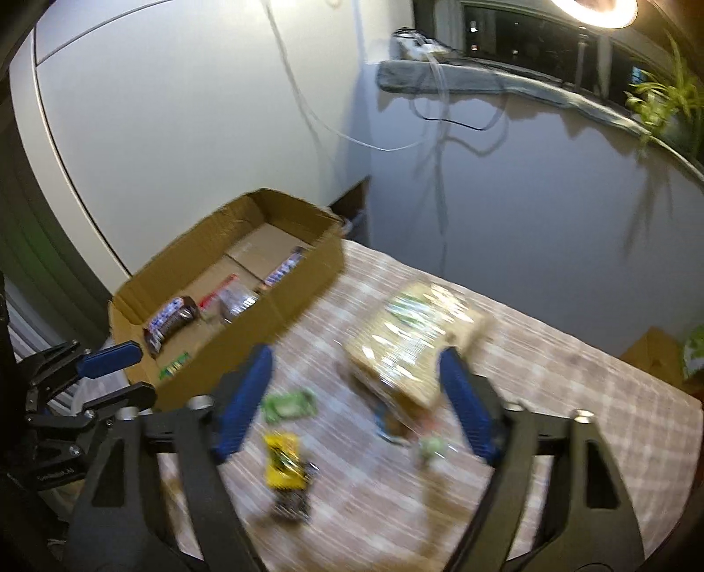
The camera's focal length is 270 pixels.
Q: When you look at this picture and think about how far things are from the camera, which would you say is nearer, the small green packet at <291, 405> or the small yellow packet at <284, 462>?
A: small yellow packet
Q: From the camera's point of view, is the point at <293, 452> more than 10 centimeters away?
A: yes
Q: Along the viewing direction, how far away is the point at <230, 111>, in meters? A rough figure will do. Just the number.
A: 0.33
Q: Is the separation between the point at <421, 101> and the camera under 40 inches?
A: yes
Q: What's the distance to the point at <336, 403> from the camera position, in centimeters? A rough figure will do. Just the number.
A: 21
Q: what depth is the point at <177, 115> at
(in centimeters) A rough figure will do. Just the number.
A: 27
